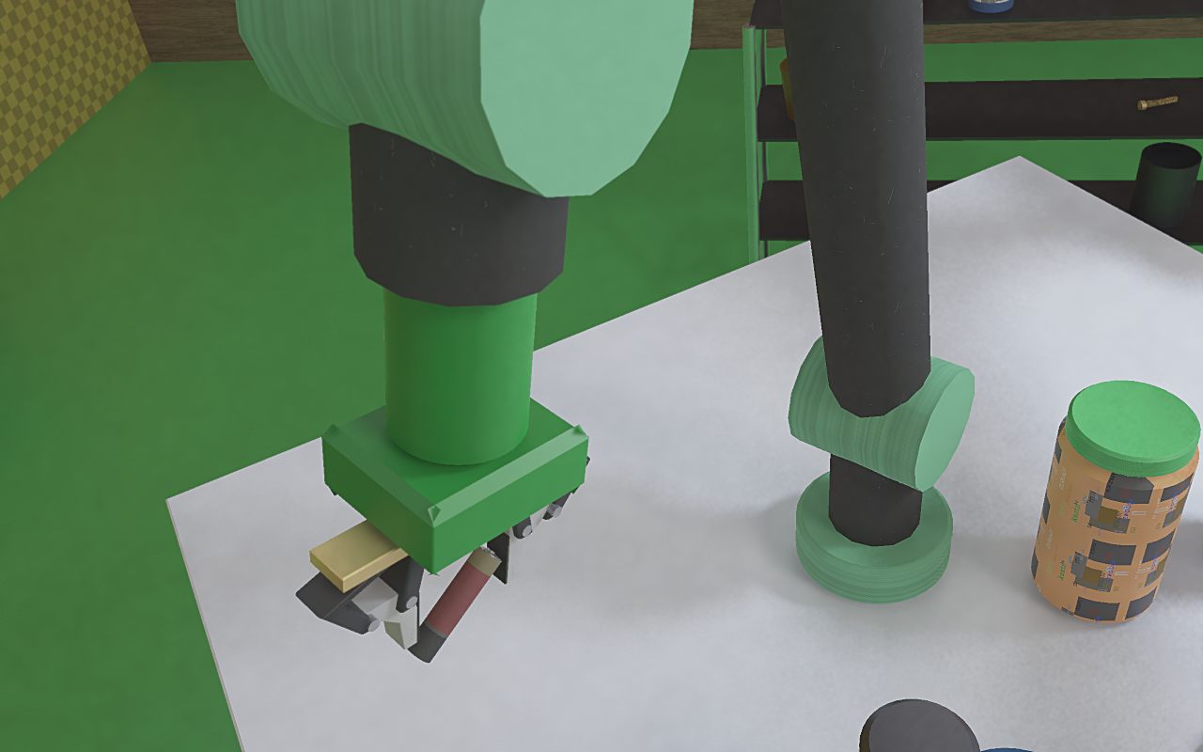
Can you tell me which is farther away, the jar located at column 1115, row 499 or the battery located at column 455, row 603?
[A] the jar
[B] the battery
A
Compare the spot at column 664, row 83 with the spot at column 846, row 588: which one is closer to the camera?
[A] the spot at column 664, row 83
[B] the spot at column 846, row 588
A
Find the distance between the jar located at column 1115, row 499 and the spot at column 846, row 588.
[A] 6.9 inches
[B] 10.0 inches
[C] 14.6 inches
A
